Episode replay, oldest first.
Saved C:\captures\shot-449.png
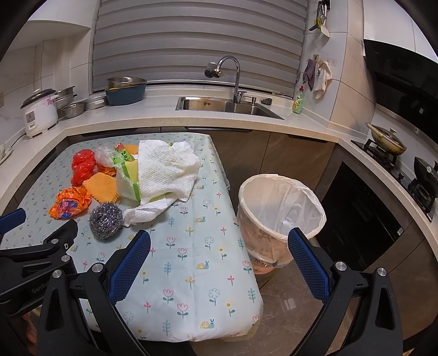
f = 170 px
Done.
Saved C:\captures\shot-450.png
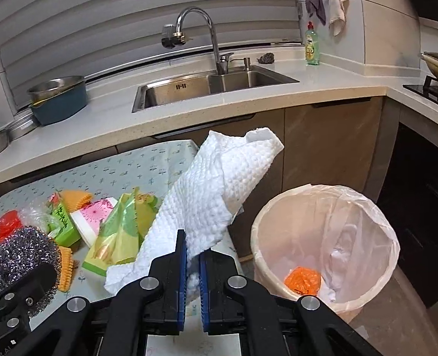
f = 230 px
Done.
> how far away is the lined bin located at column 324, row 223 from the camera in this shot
45.3 cm.
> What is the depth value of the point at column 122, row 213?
27.4 cm.
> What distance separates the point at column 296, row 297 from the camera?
25.7 cm.
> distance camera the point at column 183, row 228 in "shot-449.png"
30.4 cm.
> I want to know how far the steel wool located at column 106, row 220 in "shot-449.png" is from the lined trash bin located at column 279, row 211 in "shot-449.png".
52.1 cm.
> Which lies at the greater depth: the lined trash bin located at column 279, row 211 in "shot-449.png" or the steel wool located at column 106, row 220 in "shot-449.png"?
The lined trash bin.
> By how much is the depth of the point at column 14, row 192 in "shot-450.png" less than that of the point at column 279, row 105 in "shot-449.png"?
71.0 cm.
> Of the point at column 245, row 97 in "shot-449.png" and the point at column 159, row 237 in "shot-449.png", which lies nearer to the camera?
The point at column 159, row 237 in "shot-449.png".
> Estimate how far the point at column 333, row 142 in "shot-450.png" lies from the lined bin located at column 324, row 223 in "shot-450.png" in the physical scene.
47.1 cm.
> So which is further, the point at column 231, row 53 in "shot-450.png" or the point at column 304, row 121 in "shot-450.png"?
The point at column 231, row 53 in "shot-450.png".
